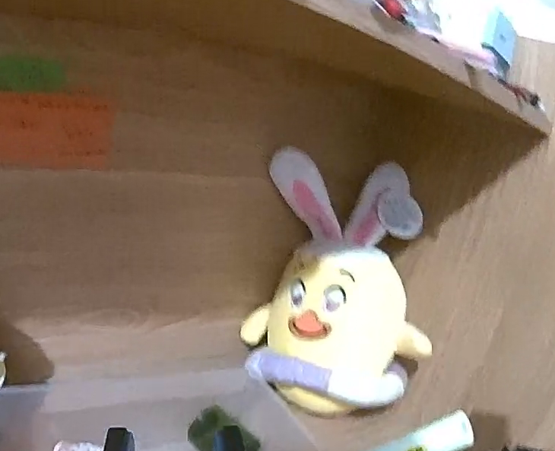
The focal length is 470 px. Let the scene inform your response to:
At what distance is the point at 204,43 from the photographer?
409 millimetres

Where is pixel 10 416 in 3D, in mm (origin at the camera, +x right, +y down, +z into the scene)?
(-193, 135, 279)

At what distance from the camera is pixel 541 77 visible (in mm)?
396

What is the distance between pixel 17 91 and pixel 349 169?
378 mm

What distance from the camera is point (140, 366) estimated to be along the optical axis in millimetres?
480

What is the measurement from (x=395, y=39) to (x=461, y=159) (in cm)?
27.6

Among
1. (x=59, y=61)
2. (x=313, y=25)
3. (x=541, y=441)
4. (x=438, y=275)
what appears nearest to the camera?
(x=313, y=25)

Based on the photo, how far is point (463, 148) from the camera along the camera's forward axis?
478mm

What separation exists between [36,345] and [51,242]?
0.107 meters

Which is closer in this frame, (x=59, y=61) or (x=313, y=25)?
(x=313, y=25)

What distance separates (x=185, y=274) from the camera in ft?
1.577

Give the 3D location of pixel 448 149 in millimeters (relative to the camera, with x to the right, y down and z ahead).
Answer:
(191, -89, 491)

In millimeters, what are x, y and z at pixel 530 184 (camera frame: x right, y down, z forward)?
(251, -52, 416)

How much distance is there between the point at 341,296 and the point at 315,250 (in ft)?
0.199

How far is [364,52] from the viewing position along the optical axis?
298mm

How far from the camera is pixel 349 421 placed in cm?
48.7

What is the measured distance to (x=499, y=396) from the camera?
1.379 feet

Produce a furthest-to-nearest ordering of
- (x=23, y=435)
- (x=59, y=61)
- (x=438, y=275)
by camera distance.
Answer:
(x=438, y=275) > (x=59, y=61) > (x=23, y=435)

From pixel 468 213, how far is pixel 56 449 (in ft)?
1.475

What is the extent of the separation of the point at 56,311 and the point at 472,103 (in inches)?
16.85

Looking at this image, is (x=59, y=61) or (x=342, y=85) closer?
(x=59, y=61)

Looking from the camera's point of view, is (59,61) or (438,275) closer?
(59,61)

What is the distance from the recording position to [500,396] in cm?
41.9
